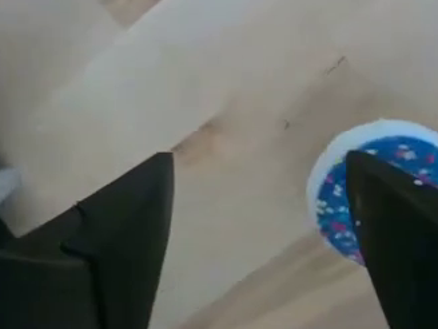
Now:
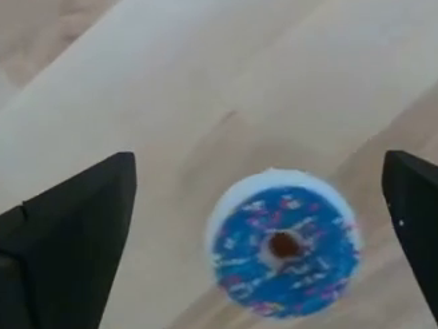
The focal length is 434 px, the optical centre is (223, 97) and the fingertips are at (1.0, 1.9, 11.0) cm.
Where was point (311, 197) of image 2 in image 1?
[427, 148]
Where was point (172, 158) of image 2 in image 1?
[279, 102]
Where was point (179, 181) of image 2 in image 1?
[284, 126]
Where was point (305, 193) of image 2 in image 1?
[420, 144]
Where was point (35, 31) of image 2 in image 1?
out of view
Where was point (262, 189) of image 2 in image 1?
[374, 138]
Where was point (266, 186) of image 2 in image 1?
[378, 136]
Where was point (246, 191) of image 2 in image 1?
[356, 141]
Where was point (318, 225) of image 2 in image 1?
[434, 178]
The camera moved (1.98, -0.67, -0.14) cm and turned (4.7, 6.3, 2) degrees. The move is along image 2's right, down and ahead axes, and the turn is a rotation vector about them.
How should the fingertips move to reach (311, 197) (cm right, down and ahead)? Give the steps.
Same point in image 1: (427, 148)
Lens distortion: small
Corrected for the turn = (427, 148) rotated by (-4.7, -6.3, -2) degrees = (376, 175)
Shift in x = 376 - 311 = 65 px
Pixels from centre = 376 - 223 = 153 px
Depth = (focal length * move right - pixels from centre * move ahead) / shift = (434 * 1.98 - 153 * (-0.14)) / 65 = (859.32 - (-21.42)) / 65 = 880.74 / 65 = 13.5 cm
Right of the camera = (x - centre x) * depth / focal length = (311 - 223) * 13.5 / 434 = 2.7 cm
Down from the camera = (y - centre y) * depth / focal length = (197 - 97) * 13.5 / 434 = 3.1 cm
Offset = (right, down, depth) - fingertips = (2.7, 3.1, 13.5) - (1.0, 1.9, 11.0) = (1.7, 1.2, 2.5) cm
Between the fingers? no
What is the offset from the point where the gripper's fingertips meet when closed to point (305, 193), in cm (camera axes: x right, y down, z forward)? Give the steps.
Same point in image 1: (420, 144)
Lens distortion: small
Corrected for the turn = (420, 144) rotated by (-4.7, -6.3, -2) degrees = (369, 172)
Shift in x = 369 - 305 = 64 px
Pixels from centre = 369 - 223 = 146 px
Depth = (focal length * move right - pixels from centre * move ahead) / shift = (434 * 1.98 - 146 * (-0.14)) / 64 = (859.32 - (-20.44)) / 64 = 879.76 / 64 = 13.7 cm
Right of the camera = (x - centre x) * depth / focal length = (305 - 223) * 13.7 / 434 = 2.6 cm
Down from the camera = (y - centre y) * depth / focal length = (193 - 97) * 13.7 / 434 = 3.0 cm
Offset = (right, down, depth) - fingertips = (2.6, 3.0, 13.7) - (1.0, 1.9, 11.0) = (1.6, 1.1, 2.7) cm
Between the fingers? no
